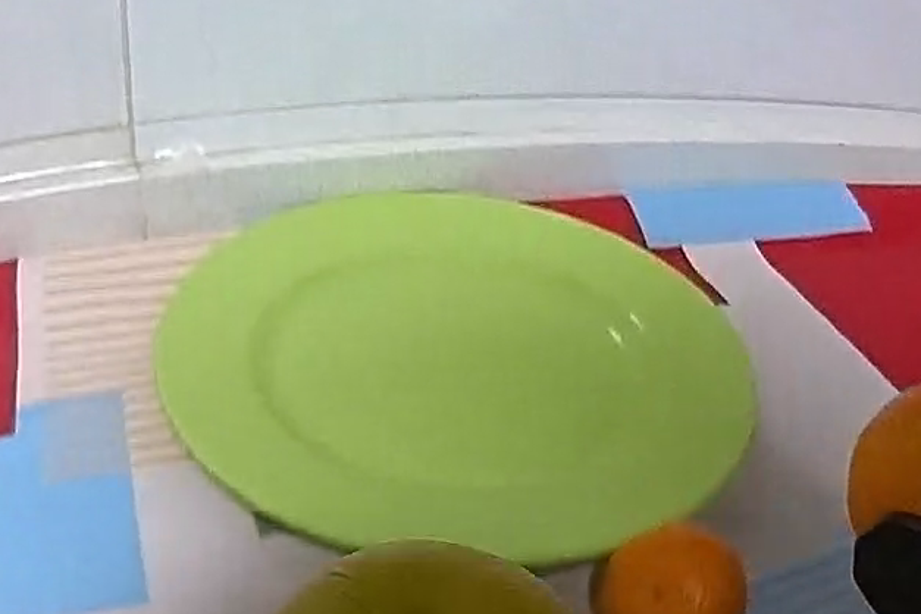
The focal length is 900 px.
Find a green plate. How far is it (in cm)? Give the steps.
Location: (454, 367)
Edge pixels: (156, 349), (753, 403)
Span in pixels = √((753 − 156)² + (403 − 349)²) = 599 px
Real span ≈ 21.6 cm
Distance = focal length × real span ÷ span in pixels = 900 × 21.6 ÷ 599 = 32.5 cm
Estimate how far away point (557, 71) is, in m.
0.413
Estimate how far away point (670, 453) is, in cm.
30.0
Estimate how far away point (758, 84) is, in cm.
45.1
